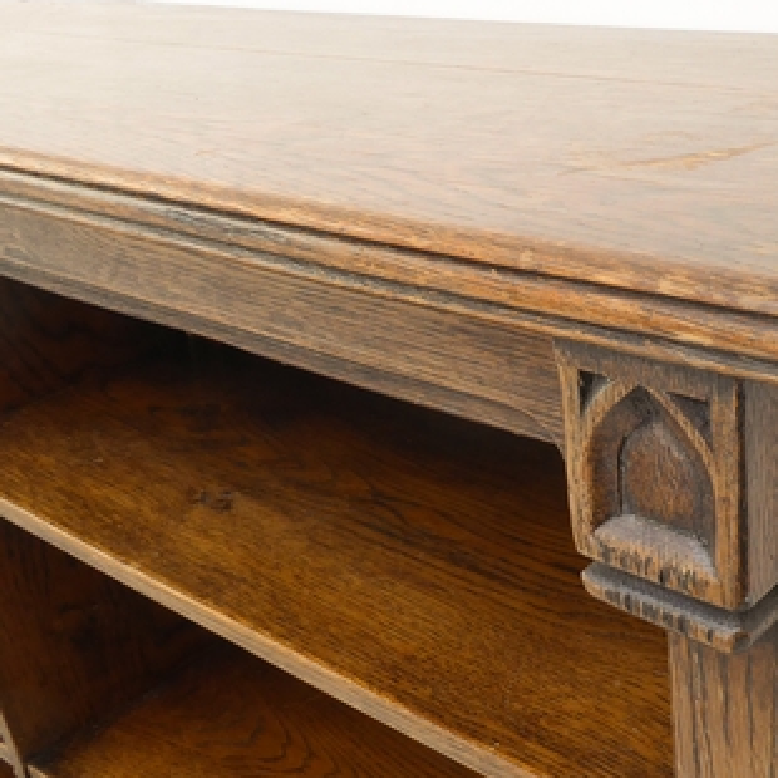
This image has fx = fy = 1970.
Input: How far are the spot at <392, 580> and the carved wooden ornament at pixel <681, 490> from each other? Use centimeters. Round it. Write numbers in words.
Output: thirty-three centimetres
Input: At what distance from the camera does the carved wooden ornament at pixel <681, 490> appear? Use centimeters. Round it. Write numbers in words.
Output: sixty-eight centimetres
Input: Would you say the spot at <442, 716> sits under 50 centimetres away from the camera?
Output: no
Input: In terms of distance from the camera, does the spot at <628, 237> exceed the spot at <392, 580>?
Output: no
